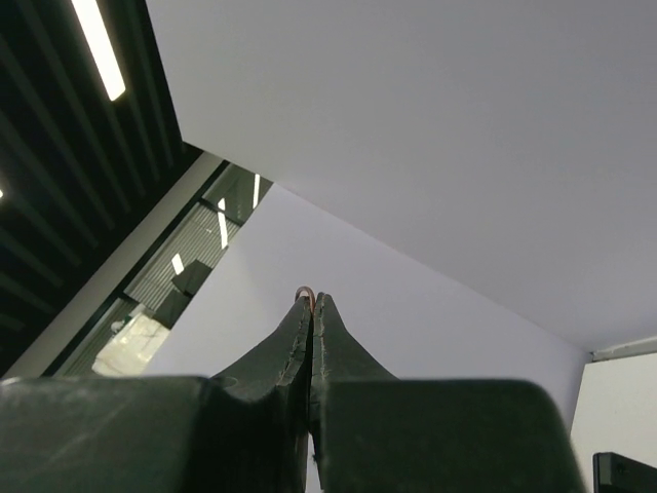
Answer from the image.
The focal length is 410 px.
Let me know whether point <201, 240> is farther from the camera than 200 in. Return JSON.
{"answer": false}
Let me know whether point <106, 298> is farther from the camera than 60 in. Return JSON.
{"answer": true}
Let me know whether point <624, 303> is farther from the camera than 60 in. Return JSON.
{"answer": false}
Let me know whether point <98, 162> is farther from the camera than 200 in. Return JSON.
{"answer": false}
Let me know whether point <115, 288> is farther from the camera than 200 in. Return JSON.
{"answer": false}
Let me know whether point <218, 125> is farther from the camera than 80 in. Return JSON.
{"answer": false}
